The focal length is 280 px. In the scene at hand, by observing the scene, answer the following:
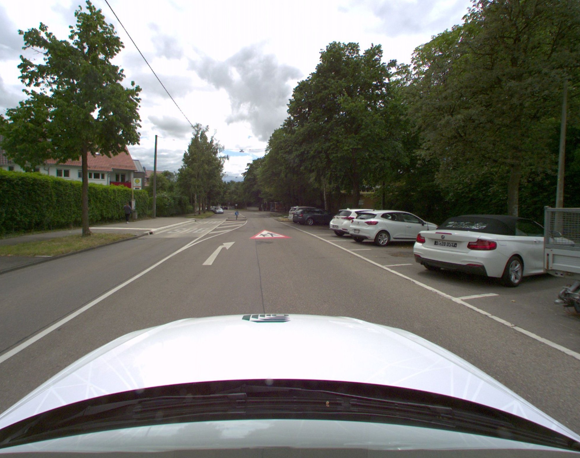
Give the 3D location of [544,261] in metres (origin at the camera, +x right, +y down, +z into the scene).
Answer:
(3.85, 0.46, 4.84)

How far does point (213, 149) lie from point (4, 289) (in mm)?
42218

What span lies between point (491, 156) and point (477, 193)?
25.0 feet

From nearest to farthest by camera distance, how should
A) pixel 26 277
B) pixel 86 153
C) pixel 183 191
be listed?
pixel 26 277 < pixel 86 153 < pixel 183 191

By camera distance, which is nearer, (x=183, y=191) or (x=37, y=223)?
(x=37, y=223)

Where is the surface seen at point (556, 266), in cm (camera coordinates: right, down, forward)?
(392, 52, 472)

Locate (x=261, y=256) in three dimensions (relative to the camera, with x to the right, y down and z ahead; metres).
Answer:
(-0.95, 0.84, 8.97)

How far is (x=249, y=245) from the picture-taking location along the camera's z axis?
1120 cm

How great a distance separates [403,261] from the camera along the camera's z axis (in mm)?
8608

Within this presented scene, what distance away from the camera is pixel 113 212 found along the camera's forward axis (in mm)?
21285

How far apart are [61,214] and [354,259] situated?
16471 mm

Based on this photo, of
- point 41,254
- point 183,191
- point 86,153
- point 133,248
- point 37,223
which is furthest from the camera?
point 183,191

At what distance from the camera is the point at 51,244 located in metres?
9.65

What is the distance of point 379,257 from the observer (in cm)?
908

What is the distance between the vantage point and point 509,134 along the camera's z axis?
31.7ft

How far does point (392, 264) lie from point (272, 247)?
14.2 ft

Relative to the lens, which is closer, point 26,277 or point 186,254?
point 26,277

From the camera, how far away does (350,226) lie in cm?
1281

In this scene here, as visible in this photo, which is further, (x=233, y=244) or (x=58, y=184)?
(x=58, y=184)

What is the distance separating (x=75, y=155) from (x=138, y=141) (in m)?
3.37

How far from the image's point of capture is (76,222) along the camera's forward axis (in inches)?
663

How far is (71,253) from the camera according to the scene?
871 centimetres

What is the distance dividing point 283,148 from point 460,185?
40.8 ft
